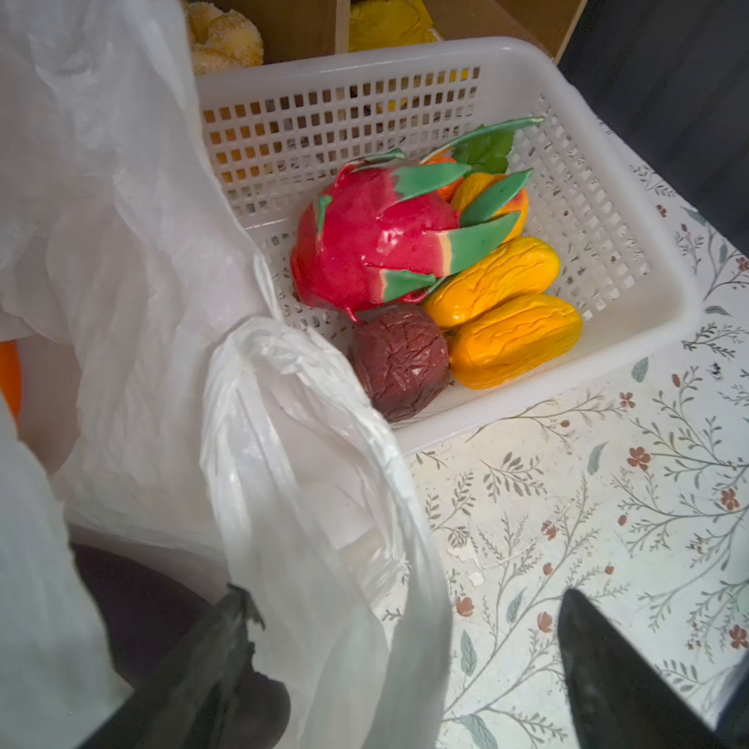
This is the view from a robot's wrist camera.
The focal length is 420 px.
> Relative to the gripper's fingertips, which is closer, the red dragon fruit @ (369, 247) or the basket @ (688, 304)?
red dragon fruit
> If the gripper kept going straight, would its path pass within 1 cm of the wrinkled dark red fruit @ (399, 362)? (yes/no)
no
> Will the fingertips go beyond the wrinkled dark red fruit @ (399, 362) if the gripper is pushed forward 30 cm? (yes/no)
yes
